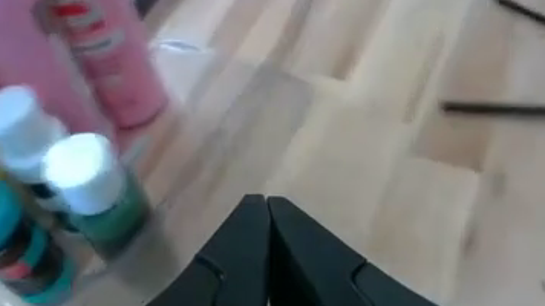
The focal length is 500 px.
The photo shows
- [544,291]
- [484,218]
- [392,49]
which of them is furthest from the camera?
[392,49]

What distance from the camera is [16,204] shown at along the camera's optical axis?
22.2 cm

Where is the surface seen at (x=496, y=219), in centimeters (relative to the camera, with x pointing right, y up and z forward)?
(11.5, -3.4, 26.9)

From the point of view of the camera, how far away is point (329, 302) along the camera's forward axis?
0.065 metres

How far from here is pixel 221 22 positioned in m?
0.401

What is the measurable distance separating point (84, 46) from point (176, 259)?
0.436 ft

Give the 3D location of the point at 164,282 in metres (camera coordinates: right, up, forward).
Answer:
(-0.059, -0.070, 0.266)

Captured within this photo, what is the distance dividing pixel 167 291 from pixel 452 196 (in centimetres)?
24.2

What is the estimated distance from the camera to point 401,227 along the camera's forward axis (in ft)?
0.894

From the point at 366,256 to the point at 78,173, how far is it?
152 millimetres

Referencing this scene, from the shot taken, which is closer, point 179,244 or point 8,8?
point 8,8

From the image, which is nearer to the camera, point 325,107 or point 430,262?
point 430,262

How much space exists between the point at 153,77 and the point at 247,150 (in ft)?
0.273

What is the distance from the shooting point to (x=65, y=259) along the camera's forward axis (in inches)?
10.40

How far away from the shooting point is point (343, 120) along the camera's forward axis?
0.322 meters

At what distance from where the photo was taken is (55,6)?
0.830 ft

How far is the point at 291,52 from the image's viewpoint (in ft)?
1.206

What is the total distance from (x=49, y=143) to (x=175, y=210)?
8.9cm

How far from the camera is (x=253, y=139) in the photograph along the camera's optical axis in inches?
12.63

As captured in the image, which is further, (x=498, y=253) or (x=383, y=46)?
(x=383, y=46)

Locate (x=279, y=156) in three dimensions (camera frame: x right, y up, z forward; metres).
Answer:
(0.003, -0.002, 0.310)

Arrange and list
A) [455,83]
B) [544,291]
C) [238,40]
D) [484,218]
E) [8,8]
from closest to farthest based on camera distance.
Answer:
[8,8]
[544,291]
[484,218]
[455,83]
[238,40]

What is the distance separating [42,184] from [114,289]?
0.072m
